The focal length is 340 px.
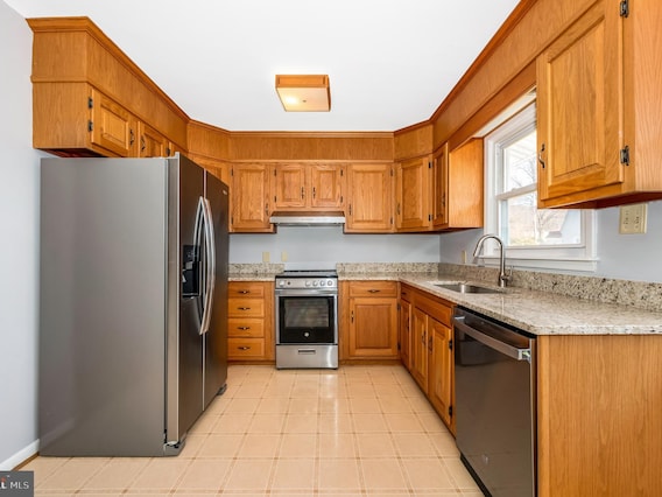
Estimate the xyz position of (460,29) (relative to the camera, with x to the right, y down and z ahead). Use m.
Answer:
(0.73, -1.23, 1.92)

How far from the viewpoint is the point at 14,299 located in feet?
5.85

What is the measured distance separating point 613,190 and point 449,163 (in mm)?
1759

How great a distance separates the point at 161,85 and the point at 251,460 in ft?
8.70

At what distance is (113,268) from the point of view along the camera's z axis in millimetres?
1897

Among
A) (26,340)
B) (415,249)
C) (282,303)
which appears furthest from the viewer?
(415,249)

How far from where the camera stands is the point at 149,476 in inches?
68.8

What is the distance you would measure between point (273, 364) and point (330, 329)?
0.69 metres

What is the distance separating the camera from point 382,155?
3598 millimetres

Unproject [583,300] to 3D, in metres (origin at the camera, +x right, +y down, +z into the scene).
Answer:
(1.23, 0.25, 1.69)

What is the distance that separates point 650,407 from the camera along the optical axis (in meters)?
1.14

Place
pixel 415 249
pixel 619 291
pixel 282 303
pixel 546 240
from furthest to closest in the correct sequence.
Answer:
pixel 415 249 → pixel 282 303 → pixel 546 240 → pixel 619 291

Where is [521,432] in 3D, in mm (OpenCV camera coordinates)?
(691, 667, 1247)

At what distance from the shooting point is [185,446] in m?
2.02

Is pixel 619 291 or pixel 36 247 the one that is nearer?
pixel 619 291

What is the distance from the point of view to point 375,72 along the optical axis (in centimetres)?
240

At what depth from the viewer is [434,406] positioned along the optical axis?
2.37 metres

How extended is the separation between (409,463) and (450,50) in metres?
2.43

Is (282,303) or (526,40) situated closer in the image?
(526,40)

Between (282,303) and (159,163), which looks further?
(282,303)

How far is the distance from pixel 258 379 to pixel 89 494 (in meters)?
1.53

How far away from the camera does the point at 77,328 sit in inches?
74.5

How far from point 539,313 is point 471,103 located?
1628 mm
